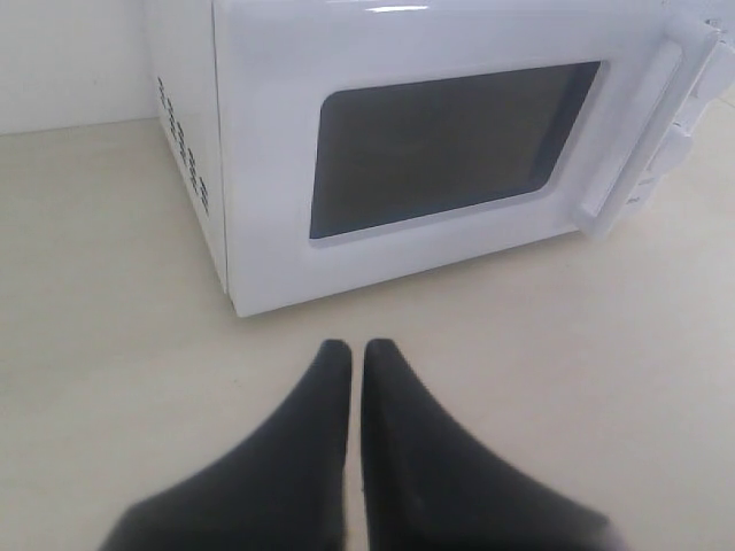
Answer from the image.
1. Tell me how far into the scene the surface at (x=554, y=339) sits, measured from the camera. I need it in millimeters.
The z-distance from the camera to the surface at (x=554, y=339) is 453 millimeters.
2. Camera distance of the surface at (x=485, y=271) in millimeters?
The range from the camera to the surface at (x=485, y=271) is 502 millimeters.
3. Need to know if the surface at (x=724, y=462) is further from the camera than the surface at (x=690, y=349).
No.
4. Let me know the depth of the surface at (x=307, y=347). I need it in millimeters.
The surface at (x=307, y=347) is at a depth of 422 millimeters.
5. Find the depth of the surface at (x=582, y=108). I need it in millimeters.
The distance between the lens and the surface at (x=582, y=108) is 414 millimeters.
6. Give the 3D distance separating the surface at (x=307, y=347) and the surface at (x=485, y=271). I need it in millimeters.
The distance from the surface at (x=307, y=347) to the surface at (x=485, y=271) is 178 millimeters.
